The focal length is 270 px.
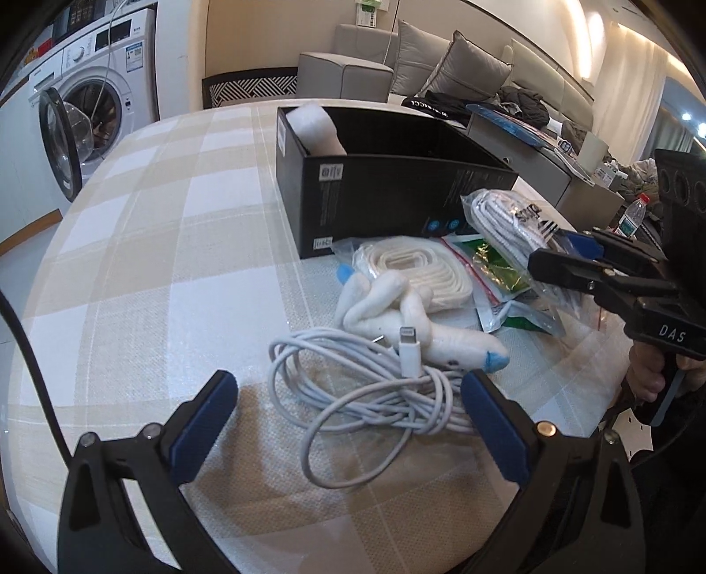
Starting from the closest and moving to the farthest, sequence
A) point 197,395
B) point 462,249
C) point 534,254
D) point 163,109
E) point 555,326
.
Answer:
1. point 197,395
2. point 534,254
3. point 555,326
4. point 462,249
5. point 163,109

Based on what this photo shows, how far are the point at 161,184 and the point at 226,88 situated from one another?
1.358 metres

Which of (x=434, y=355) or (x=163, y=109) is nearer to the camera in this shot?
(x=434, y=355)

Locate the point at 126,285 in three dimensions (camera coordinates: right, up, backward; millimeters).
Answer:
(-158, 6, -142)

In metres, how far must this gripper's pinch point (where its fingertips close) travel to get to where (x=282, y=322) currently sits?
0.046

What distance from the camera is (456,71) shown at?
90.0cm

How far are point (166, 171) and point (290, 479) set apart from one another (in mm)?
325

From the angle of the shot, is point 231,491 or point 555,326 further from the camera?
point 555,326

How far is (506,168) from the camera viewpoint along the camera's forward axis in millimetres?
185

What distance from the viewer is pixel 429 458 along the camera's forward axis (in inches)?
4.38

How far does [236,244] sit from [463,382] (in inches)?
6.60

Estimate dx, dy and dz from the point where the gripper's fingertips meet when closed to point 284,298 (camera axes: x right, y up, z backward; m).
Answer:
(-0.039, 0.032, -0.028)

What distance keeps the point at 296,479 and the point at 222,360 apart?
0.071 m

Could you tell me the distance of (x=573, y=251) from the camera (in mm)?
135

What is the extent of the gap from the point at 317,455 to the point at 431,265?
0.128 meters

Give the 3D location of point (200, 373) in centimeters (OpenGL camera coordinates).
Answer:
(-7.8, -4.2, -12.0)

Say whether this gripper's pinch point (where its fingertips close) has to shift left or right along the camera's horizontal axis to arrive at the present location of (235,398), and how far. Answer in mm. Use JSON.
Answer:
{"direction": "left", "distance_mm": 51}

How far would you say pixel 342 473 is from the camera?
0.103m

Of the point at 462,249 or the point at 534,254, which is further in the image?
the point at 462,249

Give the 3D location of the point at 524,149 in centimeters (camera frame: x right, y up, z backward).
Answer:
(48.6, 40.3, -56.2)

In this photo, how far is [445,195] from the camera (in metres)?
0.176

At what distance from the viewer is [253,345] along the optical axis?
13.7 cm

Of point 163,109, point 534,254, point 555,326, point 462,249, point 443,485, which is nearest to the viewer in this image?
point 443,485

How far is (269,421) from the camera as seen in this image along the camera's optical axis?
0.113 m

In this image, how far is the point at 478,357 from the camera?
11.7 cm

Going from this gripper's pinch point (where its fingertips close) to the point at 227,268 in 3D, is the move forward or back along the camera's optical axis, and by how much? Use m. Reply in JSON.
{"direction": "forward", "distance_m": 0.035}

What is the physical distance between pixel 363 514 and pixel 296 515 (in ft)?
0.097
